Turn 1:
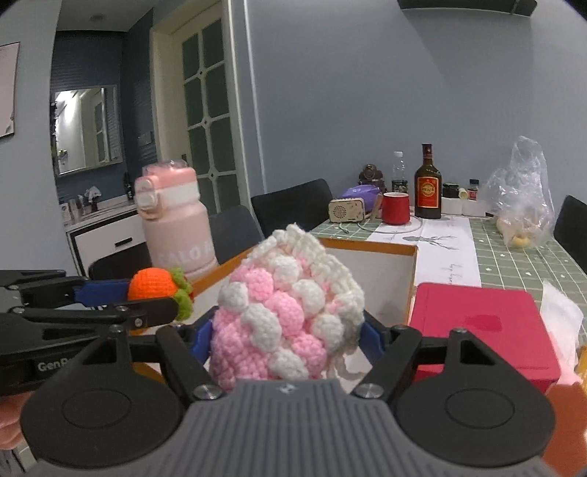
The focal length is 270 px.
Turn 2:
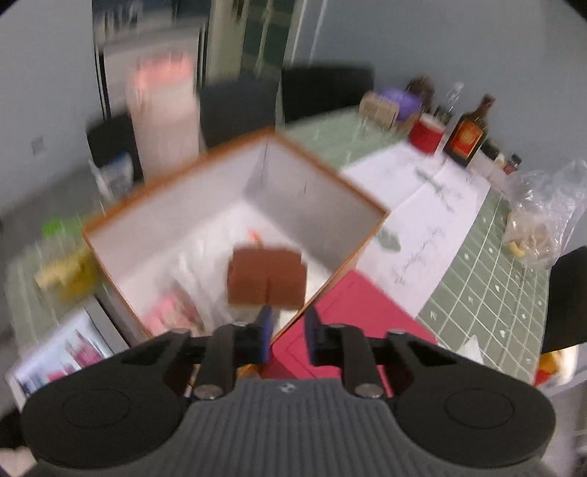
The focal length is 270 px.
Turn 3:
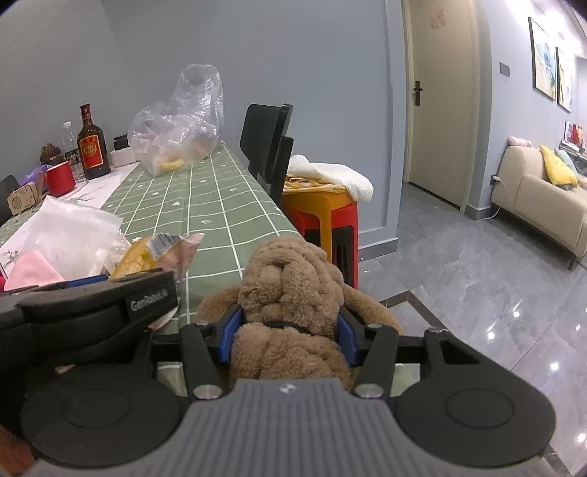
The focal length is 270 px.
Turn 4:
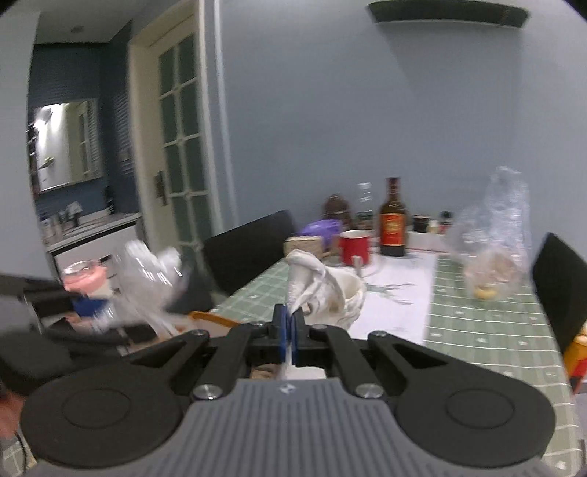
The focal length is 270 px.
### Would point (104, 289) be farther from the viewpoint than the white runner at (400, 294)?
No.

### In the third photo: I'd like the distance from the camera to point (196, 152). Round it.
24 inches.

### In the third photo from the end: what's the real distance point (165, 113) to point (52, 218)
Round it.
61 inches.

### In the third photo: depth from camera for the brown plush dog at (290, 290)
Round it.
5 inches.

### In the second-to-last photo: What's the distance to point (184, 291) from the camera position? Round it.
9 inches.

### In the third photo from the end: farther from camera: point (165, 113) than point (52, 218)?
No.

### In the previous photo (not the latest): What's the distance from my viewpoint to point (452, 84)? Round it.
67 inches.

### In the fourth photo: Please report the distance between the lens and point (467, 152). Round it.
29 inches.

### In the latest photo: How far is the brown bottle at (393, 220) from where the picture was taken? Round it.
32 inches.

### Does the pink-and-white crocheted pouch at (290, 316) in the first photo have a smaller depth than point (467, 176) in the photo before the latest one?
Yes.

